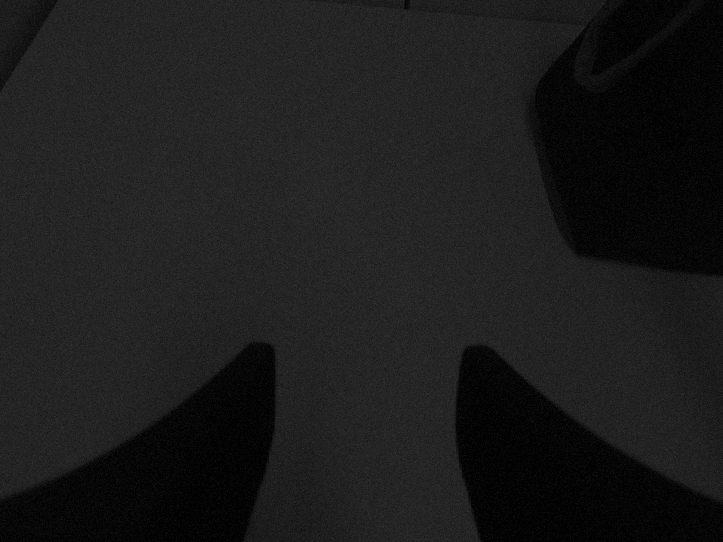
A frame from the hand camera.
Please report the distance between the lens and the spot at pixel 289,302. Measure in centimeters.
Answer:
38.7 cm
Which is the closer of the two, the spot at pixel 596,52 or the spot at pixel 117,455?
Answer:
The spot at pixel 117,455
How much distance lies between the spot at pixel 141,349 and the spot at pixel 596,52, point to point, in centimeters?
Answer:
42.6 cm
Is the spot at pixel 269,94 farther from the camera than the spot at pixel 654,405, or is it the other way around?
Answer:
The spot at pixel 269,94
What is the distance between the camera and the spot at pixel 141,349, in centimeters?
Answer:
35.3 cm
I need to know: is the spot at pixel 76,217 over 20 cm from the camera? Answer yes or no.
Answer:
Yes
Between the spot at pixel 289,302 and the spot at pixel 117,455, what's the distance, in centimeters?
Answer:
31.3 cm
